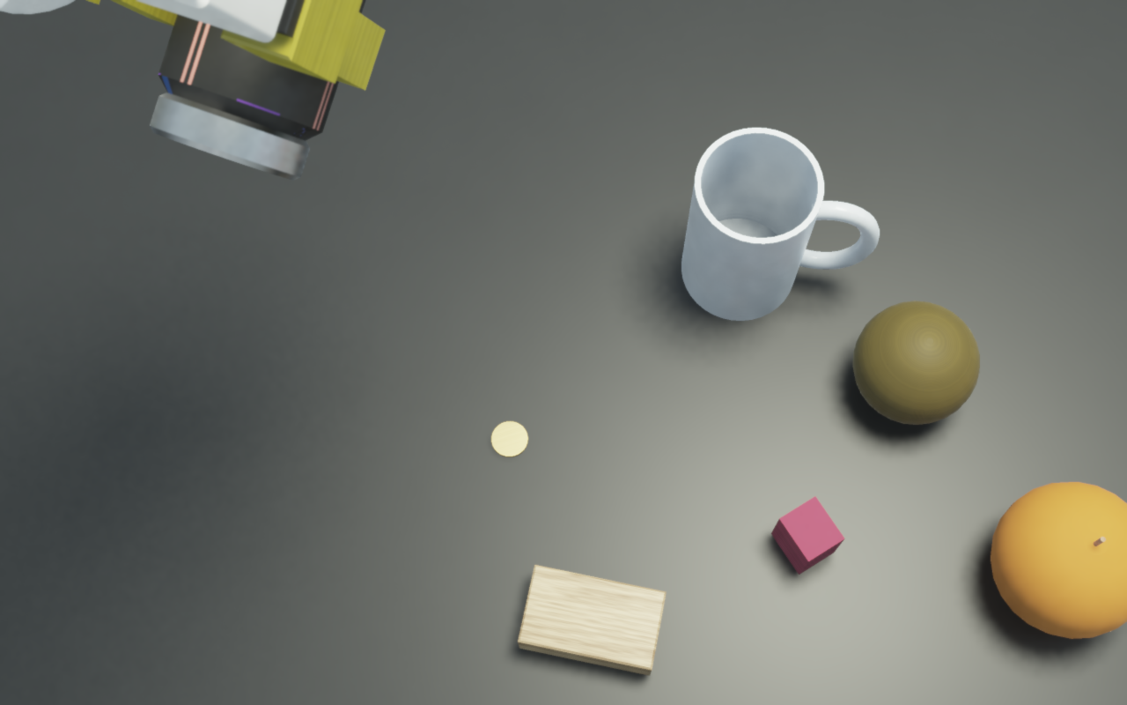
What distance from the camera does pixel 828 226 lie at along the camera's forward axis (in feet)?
2.70

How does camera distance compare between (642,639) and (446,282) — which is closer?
(642,639)

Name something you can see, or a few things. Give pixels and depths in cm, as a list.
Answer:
- jar (238,101): 47.9 cm

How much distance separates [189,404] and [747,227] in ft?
1.10

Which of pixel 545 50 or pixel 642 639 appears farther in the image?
pixel 545 50

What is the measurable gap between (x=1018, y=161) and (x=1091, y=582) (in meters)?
0.28

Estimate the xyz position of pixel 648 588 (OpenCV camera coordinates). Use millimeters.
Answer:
(44, 122, 728)

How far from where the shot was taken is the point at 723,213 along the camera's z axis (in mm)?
811

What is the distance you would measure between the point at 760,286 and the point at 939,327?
0.315 ft

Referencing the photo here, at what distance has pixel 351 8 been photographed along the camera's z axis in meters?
0.44

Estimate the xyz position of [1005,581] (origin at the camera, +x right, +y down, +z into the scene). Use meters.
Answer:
(0.222, 0.115, 0.706)

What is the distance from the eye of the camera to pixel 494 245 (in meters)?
0.82

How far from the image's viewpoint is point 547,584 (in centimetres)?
72.8

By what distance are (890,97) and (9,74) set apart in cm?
54.2

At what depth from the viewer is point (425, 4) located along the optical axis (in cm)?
87.9

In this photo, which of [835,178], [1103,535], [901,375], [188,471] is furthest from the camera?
[835,178]

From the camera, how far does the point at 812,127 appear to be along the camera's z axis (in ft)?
2.77

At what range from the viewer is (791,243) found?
714 millimetres
